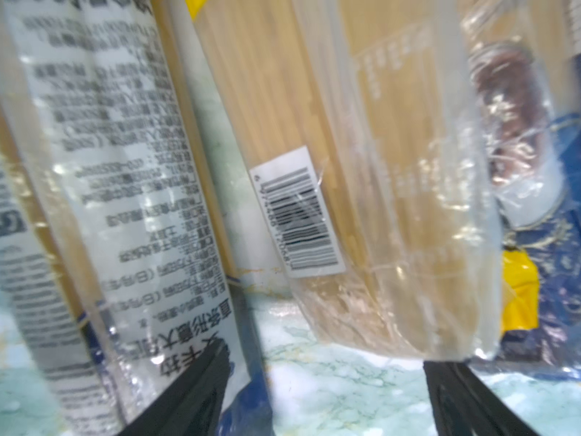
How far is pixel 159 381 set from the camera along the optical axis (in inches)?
3.93

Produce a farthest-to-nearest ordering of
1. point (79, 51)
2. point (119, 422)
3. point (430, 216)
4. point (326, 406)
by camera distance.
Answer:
point (326, 406)
point (119, 422)
point (79, 51)
point (430, 216)

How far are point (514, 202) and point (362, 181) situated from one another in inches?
2.17

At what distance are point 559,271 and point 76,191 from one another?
0.516 feet

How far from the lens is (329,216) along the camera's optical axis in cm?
7.4

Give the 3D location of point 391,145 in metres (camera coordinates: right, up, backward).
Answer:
(0.025, 0.017, -0.057)

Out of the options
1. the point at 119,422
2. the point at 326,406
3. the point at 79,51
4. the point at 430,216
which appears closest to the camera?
the point at 430,216

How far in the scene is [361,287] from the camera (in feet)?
0.25

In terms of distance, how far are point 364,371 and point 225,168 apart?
11.7 cm

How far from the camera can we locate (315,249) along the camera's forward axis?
3.15 inches

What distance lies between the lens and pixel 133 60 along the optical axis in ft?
0.28

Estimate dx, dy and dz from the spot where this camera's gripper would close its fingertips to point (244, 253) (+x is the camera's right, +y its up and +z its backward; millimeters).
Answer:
(-33, 33, -22)

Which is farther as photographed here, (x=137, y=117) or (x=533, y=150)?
(x=137, y=117)

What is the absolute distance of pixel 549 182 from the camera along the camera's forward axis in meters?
0.07

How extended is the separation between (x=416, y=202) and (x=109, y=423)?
132 millimetres

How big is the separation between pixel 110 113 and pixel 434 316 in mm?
115

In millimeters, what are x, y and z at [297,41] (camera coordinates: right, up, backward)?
(2, 43, -63)

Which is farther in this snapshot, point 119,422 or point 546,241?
point 119,422

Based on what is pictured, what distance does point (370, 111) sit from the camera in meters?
0.06

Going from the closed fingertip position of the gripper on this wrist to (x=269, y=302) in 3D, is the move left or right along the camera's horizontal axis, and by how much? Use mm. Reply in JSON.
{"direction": "left", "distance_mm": 22}

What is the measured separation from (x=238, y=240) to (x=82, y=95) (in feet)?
0.22

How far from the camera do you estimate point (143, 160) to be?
0.293 feet

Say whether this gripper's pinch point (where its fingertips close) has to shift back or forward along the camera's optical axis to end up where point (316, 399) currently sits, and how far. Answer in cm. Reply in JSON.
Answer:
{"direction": "forward", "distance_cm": 3.5}

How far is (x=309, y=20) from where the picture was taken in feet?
0.20

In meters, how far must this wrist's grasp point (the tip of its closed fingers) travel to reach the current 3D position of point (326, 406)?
0.06

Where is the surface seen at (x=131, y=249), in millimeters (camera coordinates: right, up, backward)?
(-53, -10, -92)
